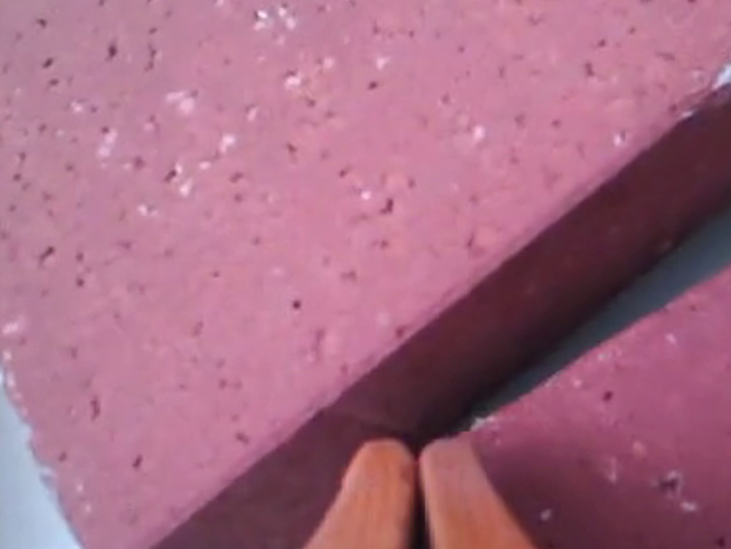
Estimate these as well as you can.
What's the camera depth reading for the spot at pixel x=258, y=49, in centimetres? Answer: 14.3 cm
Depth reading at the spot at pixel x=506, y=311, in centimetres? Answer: 13.5 cm
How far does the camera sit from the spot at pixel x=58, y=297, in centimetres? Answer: 14.0 cm
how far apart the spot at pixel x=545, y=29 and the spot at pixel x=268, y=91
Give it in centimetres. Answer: 4.1 cm
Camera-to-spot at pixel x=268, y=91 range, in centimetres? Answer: 14.0 cm
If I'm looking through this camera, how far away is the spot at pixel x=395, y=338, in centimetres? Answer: 12.3 cm
